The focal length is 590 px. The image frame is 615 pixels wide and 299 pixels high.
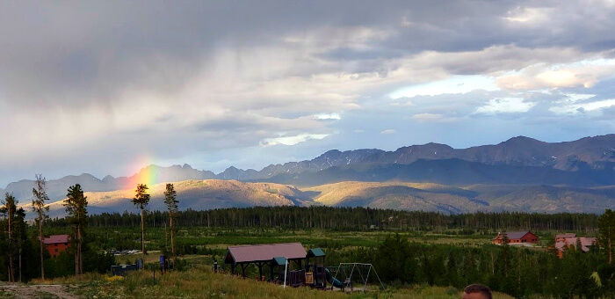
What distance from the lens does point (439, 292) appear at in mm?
44875

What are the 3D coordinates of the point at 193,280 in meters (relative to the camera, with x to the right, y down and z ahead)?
(-8.20, 9.40, 42.16)

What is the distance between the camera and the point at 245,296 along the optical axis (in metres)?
33.8

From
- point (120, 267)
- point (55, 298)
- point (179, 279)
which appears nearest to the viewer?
point (55, 298)

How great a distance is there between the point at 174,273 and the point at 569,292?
35.1 metres

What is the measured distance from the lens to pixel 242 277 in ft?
165

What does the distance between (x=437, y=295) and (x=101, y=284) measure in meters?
23.1

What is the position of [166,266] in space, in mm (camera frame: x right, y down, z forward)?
(-12531, 10423, 52000)

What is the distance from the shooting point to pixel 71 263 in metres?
66.6

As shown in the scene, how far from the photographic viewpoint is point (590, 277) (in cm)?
5688

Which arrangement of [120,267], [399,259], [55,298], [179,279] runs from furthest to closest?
[399,259] → [120,267] → [179,279] → [55,298]

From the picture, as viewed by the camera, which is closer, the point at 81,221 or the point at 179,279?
the point at 179,279

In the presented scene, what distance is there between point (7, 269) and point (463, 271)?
52164 mm

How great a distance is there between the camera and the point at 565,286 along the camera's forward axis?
53.1 meters

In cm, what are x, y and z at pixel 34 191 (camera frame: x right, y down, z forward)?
(-2816, 431, 6041)

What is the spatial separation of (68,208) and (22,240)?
22.2 feet

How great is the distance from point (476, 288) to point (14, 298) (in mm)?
30418

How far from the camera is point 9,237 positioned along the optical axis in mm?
63000

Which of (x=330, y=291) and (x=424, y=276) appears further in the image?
(x=424, y=276)

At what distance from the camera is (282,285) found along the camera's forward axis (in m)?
46.9

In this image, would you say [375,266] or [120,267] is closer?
[120,267]

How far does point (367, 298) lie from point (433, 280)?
76.0 ft

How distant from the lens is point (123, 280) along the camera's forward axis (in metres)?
41.1
